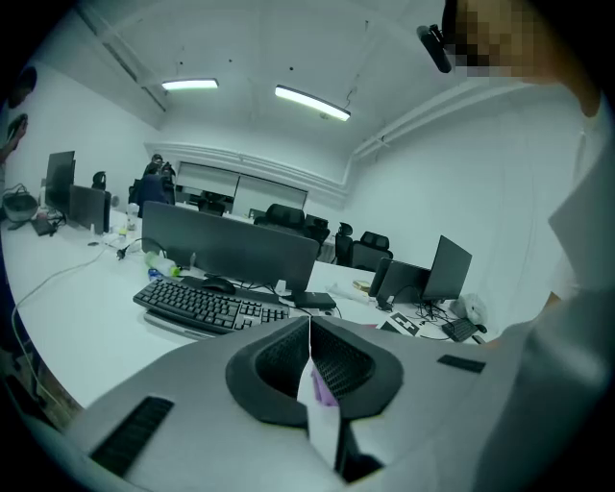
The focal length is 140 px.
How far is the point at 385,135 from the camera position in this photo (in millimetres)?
2028

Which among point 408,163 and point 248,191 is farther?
point 248,191

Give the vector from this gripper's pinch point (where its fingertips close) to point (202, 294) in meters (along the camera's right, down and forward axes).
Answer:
(-0.322, 0.092, 0.252)

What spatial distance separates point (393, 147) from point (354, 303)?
9.659 feet

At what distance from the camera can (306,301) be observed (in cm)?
55.7

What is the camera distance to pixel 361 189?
3059mm

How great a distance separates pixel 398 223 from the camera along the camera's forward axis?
190.9 centimetres

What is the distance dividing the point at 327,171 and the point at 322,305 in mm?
3220

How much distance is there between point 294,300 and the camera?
1.812ft

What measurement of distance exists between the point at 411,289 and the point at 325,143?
3413 mm

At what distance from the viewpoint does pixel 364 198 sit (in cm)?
287.9

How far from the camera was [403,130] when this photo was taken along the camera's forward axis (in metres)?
1.61

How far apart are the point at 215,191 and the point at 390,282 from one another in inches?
157.04

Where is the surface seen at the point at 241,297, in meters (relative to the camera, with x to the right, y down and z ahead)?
(-0.223, 0.174, 0.445)

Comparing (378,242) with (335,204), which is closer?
(378,242)

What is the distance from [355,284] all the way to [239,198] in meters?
3.44

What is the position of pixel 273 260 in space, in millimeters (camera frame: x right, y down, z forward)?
(-142, 62, 573)

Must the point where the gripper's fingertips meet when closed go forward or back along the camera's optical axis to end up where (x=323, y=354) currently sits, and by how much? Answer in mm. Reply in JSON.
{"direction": "back", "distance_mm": 22}

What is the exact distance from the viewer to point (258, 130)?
8.609 feet

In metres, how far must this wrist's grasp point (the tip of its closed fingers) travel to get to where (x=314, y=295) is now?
0.54

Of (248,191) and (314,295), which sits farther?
(248,191)

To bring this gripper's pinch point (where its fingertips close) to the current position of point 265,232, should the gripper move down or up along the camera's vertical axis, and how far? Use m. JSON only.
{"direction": "up", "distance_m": 0.105}

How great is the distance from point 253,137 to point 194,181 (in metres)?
1.87

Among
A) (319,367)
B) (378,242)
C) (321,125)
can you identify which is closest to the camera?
(319,367)

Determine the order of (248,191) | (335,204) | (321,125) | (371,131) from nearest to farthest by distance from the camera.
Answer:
(371,131), (321,125), (248,191), (335,204)

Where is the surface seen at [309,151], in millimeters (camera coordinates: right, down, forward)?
(28, -2118, 2937)

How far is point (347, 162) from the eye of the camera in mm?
3118
